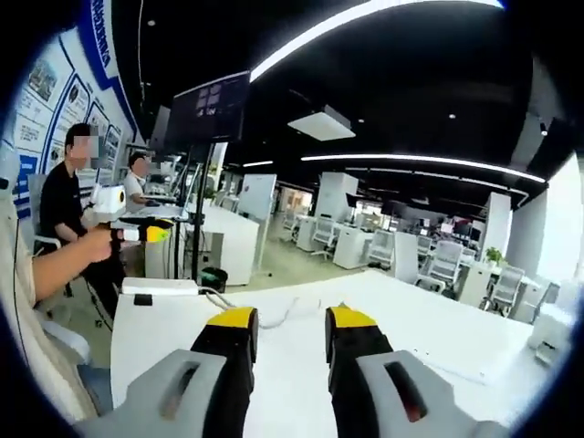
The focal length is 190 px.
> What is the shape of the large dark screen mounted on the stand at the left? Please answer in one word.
Rectangular
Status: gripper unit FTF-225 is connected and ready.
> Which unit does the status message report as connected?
Gripper unit FTF-225
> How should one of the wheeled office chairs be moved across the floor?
Roll it gently by its backrest.
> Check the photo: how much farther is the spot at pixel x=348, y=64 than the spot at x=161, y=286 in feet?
approx. 4.1 feet
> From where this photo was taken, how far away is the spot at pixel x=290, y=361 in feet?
approx. 1.0 feet
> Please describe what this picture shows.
The picture shows a wide-angle view of an open-plan office with white desks and office chairs, a black ceiling with bright strip lights, people seated at the left, and two gripper fingers with yellow tips above a white table.
